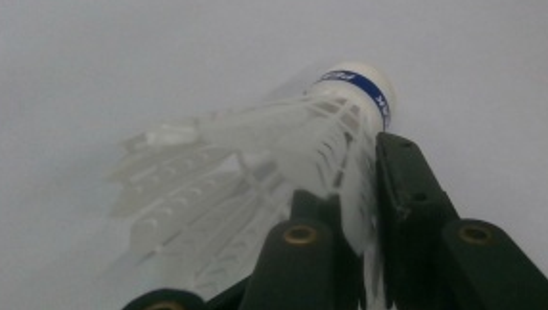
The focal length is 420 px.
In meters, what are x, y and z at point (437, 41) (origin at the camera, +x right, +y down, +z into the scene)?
(0.069, -0.048, 0.166)

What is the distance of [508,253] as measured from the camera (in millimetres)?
61

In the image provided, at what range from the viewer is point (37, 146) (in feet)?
0.40

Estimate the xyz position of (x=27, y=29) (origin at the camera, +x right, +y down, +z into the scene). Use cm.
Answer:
(-7.7, -4.0, 14.0)

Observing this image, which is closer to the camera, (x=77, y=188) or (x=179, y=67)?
(x=77, y=188)

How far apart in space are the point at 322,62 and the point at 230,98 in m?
0.04

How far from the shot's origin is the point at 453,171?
136mm

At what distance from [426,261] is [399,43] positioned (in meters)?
0.11

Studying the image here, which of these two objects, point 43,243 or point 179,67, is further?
point 179,67

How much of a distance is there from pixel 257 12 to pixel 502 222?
0.379ft

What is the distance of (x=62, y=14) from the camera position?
0.475ft

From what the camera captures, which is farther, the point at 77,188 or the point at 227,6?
the point at 227,6

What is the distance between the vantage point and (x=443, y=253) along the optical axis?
2.58 inches

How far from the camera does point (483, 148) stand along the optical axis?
0.14m

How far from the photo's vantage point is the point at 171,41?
0.479 feet

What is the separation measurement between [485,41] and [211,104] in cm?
12.2

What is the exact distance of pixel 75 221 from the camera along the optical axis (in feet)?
0.37
